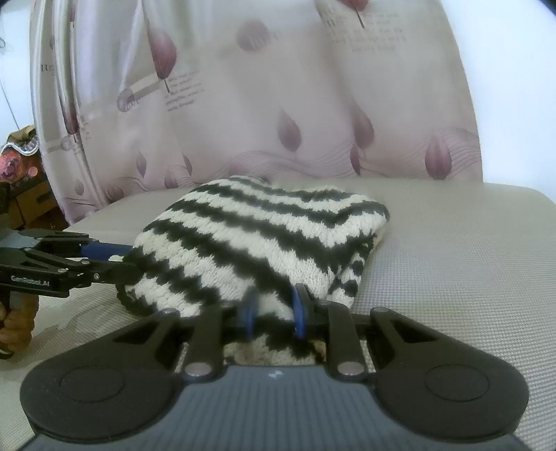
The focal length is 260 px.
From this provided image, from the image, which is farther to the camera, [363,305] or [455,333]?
[363,305]

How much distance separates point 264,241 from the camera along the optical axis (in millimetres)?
174

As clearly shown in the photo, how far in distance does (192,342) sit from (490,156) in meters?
0.53

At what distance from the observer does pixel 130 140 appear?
70.1 cm

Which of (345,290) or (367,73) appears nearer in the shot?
(345,290)

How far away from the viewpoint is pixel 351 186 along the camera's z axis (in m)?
0.44

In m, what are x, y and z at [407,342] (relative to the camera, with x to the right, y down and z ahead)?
(0.037, 0.032, 0.061)

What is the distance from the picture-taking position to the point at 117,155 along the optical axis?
2.389 feet

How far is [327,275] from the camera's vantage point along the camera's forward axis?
151mm

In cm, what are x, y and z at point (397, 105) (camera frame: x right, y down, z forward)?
(20.8, -21.0, 36.7)

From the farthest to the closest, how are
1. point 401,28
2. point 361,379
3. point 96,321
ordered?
point 401,28 → point 96,321 → point 361,379

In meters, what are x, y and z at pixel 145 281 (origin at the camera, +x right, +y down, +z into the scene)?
(-0.104, 0.042, 0.186)

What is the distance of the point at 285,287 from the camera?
0.14 m

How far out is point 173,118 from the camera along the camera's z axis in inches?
21.39

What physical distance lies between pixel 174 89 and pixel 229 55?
14.6cm

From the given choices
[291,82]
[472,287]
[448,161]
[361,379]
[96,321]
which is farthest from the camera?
[291,82]

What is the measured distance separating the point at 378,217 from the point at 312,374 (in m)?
0.17

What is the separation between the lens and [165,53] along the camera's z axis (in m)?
0.44

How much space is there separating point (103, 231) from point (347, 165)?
55.1 cm

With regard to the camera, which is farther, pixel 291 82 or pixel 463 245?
pixel 291 82

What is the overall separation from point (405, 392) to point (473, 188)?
17.45 inches

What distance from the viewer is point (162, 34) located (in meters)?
0.42

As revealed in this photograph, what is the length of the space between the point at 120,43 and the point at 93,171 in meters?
0.46
